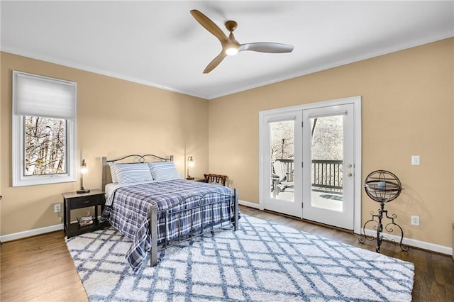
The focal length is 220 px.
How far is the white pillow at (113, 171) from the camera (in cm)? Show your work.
Edges: (111, 163), (115, 183)
Actual span ≈ 35.3 cm
Span in the image = √((115 - 111)² + (183 - 163)²) = 20 px
Depth = focal length · actual span / span in the image = 220 · 35.3 / 20 = 388.3 cm
